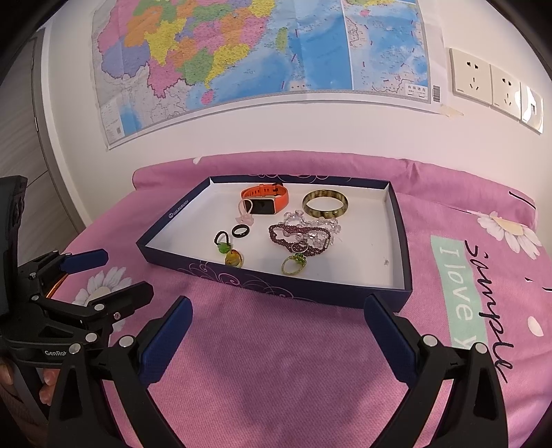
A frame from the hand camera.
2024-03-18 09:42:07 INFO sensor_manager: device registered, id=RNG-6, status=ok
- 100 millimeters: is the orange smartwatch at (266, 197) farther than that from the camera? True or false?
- True.
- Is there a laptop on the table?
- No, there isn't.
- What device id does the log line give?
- RNG-6
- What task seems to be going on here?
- A gripper seems to be reaching toward a shallow box of small accessories to pick something up.
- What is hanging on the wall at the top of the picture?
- A colorful map
